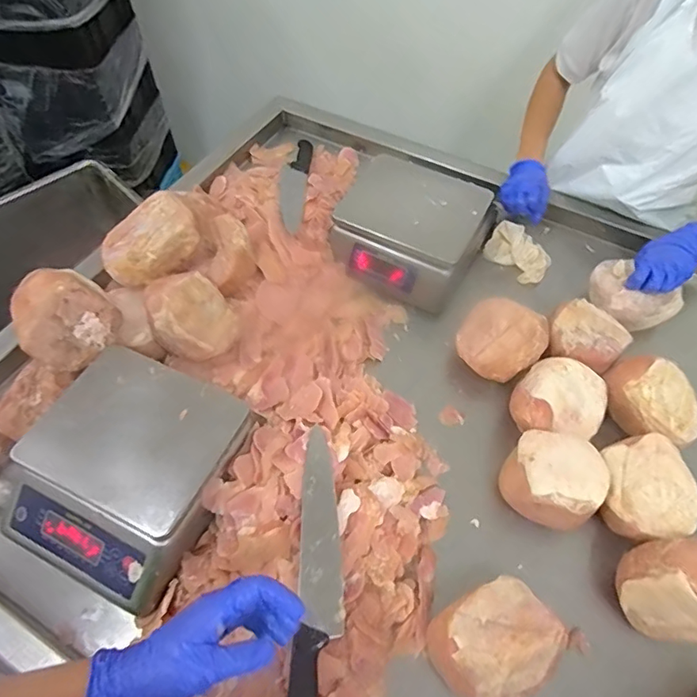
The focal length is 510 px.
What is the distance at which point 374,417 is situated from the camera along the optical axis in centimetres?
73.0

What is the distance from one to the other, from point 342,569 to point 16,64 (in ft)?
5.144

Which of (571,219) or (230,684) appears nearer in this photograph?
(230,684)

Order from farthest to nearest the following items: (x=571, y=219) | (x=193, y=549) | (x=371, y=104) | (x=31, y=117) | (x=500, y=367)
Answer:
(x=371, y=104) → (x=31, y=117) → (x=571, y=219) → (x=500, y=367) → (x=193, y=549)

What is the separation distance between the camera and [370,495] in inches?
26.00

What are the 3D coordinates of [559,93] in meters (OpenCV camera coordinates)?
(0.391, -0.471, 0.940)

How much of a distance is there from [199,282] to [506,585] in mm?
562

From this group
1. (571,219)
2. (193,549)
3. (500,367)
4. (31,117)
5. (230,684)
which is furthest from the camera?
(31,117)

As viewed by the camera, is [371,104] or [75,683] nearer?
[75,683]

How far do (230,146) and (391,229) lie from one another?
1.394ft

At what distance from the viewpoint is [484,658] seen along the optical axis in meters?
0.534

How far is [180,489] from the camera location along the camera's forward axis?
58.6 cm

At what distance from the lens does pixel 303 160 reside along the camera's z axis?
1.039 metres

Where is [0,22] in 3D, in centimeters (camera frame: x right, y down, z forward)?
(-88.2, -82.6, 128.7)

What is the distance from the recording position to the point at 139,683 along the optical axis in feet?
1.251

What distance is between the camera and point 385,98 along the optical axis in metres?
2.035

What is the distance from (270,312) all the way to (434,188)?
1.142 feet

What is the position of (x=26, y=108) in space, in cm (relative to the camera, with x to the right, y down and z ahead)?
(-91.7, -68.5, 144.6)

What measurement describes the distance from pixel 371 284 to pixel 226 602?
587mm

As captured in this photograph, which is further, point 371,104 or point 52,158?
point 371,104

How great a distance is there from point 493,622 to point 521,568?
127mm

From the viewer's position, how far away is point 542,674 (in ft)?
1.796

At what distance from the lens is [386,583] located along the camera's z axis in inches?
23.86
